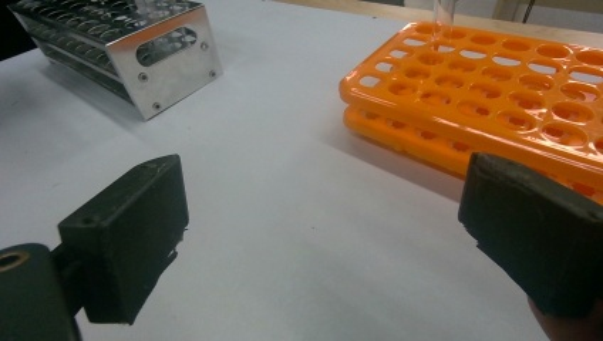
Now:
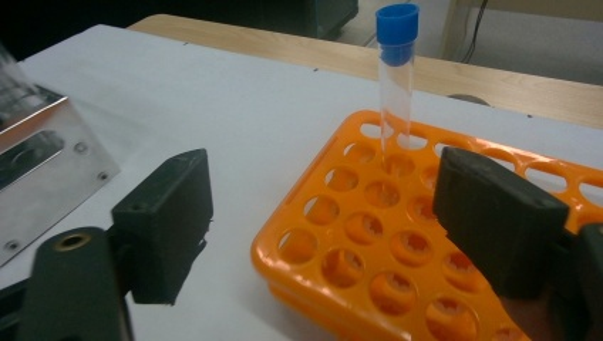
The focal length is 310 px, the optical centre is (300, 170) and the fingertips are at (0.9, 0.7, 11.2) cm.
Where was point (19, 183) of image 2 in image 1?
[168, 60]
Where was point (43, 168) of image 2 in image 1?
[181, 53]
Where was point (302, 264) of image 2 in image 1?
[375, 91]
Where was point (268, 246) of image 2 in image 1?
[352, 82]
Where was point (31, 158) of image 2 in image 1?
[175, 45]
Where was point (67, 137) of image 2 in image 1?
[198, 34]
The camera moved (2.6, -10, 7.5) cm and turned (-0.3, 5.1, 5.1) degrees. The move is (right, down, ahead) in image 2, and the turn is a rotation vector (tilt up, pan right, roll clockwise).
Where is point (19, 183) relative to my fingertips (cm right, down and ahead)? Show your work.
In image 1: (168, 60)
Lens distortion: small
With the camera's turn undone = (168, 60) rotated by (0.3, -5.1, -5.1) degrees = (124, 67)
Shift in y = 67 - 183 = -116 px
Pixels from centre = 67 - 170 = -103 px
Depth = (focal length * move down - pixels from centre * move ahead) / shift = (310 * (-10) - (-103) * 7.5) / (-116) = (-3100 - (-772.5)) / (-116) = -2327.5 / (-116) = 20.1 cm
Right of the camera: about -18.5 cm
Down from the camera: about 0.9 cm
Offset = (right, down, depth) - fingertips = (-18.5, 0.9, 20.1) - (0.9, 0.7, 11.2) = (-19.4, 0.2, 8.9) cm
Between the fingers? no
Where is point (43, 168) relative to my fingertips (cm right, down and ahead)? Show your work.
In image 1: (181, 53)
Lens distortion: small
With the camera's turn undone = (181, 53) rotated by (0.3, -5.1, -5.1) degrees = (137, 59)
Shift in y = 59 - 168 = -109 px
Pixels from centre = 59 - 170 = -111 px
Depth = (focal length * move down - pixels from centre * move ahead) / shift = (310 * (-10) - (-111) * 7.5) / (-109) = (-3100 - (-832.5)) / (-109) = -2267.5 / (-109) = 20.8 cm
Right of the camera: about -17.5 cm
Down from the camera: about -0.1 cm
Offset = (right, down, depth) - fingertips = (-17.5, -0.1, 20.8) - (0.9, 0.7, 11.2) = (-18.4, -0.8, 9.6) cm
Between the fingers? no
